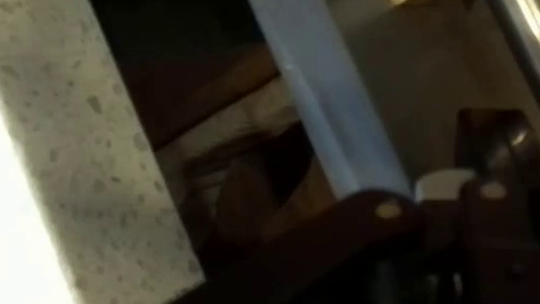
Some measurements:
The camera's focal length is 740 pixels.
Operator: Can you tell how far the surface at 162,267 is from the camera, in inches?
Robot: approx. 7.3 in
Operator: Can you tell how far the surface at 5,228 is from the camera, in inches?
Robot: approx. 7.0 in
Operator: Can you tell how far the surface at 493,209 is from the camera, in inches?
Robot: approx. 4.7 in
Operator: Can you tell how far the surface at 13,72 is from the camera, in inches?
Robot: approx. 6.9 in
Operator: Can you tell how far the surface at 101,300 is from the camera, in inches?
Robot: approx. 6.7 in
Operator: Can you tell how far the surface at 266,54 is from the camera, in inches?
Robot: approx. 13.7 in
